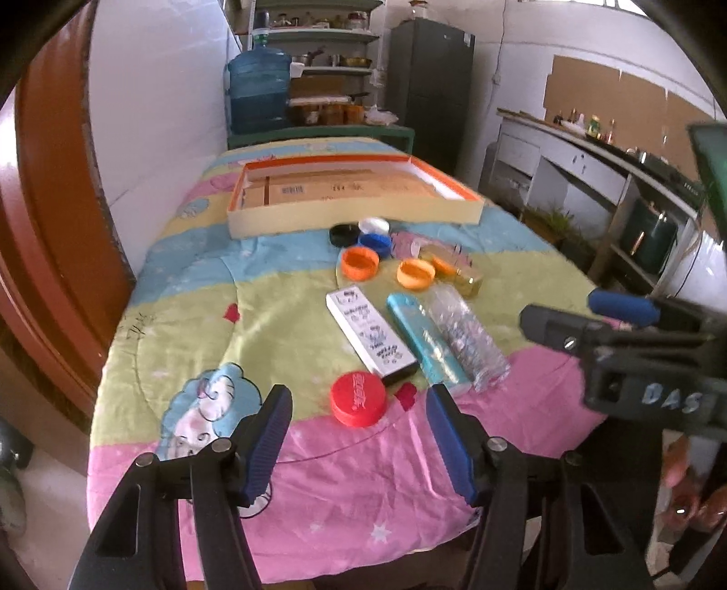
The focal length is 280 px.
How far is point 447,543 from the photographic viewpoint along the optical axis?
0.310ft

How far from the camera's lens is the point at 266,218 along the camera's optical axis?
24.9 cm

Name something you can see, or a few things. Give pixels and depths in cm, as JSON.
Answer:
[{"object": "red cap", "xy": [358, 405], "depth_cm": 13.4}]

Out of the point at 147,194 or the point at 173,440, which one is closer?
the point at 173,440

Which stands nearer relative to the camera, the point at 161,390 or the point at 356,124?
the point at 161,390

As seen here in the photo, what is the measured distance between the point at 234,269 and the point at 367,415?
16.9 cm

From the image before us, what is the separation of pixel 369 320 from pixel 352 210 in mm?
147

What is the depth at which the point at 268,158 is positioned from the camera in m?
0.544

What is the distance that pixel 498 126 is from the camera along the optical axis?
1674 mm

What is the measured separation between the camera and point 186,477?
6.2 centimetres

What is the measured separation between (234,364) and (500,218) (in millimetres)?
391

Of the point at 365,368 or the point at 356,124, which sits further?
the point at 356,124

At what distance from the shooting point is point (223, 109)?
72.7 cm

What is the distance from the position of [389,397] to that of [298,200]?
274mm

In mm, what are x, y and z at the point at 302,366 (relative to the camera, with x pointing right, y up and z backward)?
(-34, -30, -161)

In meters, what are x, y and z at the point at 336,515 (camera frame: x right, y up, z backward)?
(-0.011, -0.089, -0.102)

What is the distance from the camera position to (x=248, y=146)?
69.6 cm

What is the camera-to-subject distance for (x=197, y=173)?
0.459 meters
